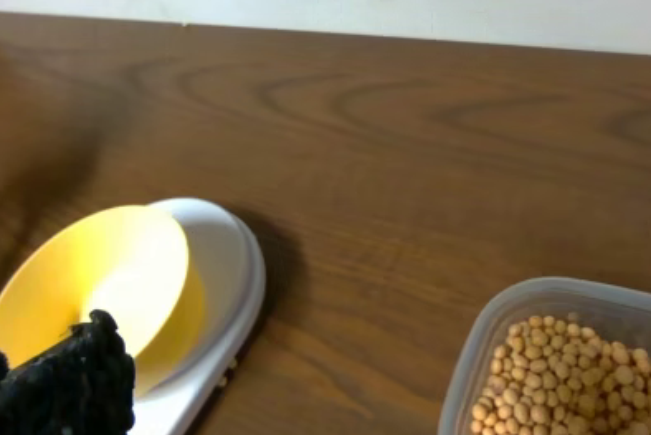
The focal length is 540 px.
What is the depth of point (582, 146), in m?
0.400
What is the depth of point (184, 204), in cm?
39.4
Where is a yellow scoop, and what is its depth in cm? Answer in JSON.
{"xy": [109, 265], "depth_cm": 34.0}
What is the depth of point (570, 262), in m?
0.336
